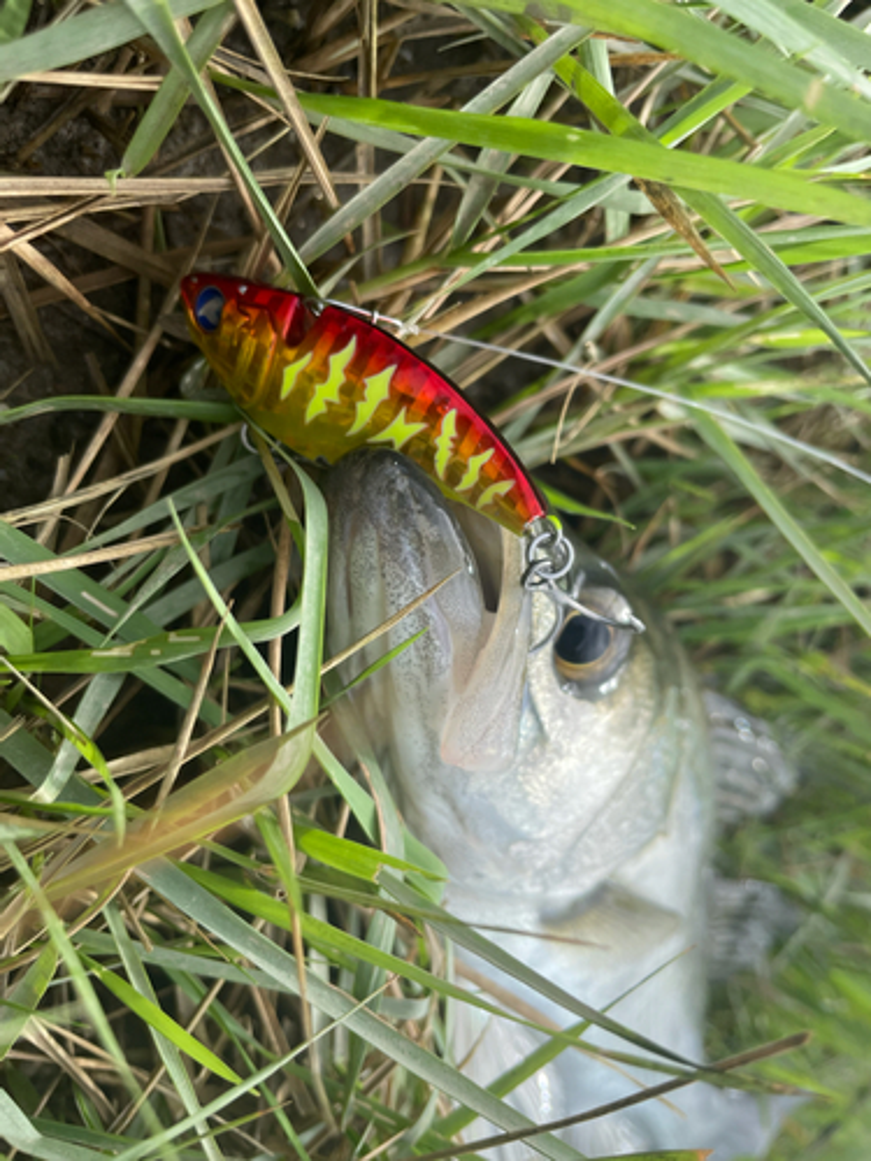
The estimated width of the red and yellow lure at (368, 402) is 2.2 centimetres.
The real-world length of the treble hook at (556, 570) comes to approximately 2.5 centimetres.
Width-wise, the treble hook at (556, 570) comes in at 1.6 centimetres.
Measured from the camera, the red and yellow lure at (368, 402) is 17.5 centimetres away.
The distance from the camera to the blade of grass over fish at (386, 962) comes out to 17.8 centimetres.
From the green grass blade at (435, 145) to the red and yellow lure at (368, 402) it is 4.2 centimetres.
